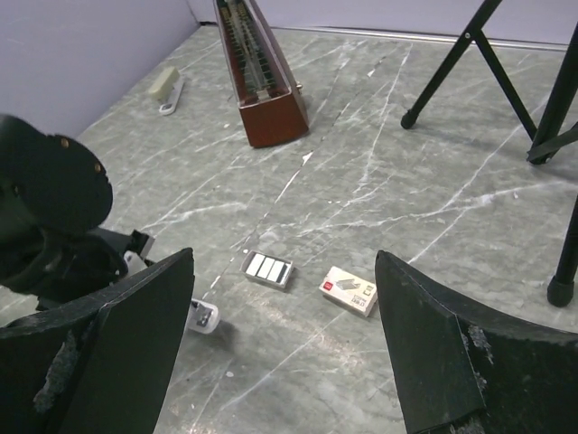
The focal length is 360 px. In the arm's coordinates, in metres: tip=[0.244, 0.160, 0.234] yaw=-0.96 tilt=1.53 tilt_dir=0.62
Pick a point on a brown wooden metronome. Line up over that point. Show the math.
Brown wooden metronome: at (272, 106)
Where the gripper would land: (361, 381)
Error right in the image ≈ -0.078 m
Error up in the image ≈ 0.342 m
Image right, in the arm's axes = (cos(yaw), sin(yaw)) = (cos(-0.96), sin(-0.96)) = (0.574, -0.819)
Image up, in the arm's axes = (-sin(yaw), cos(yaw)) = (0.819, 0.574)
Move = error right × image right + error up × image up = -0.078 × (0.574, -0.819) + 0.342 × (0.819, 0.574) = (0.235, 0.260) m
New position = tip + move = (0.244, 0.160) + (0.235, 0.260) = (0.479, 0.420) m
Distance to move = √(0.235² + 0.260²) = 0.350 m
Already lined up (within 0.02 m)? 0.350 ≥ 0.02, so no
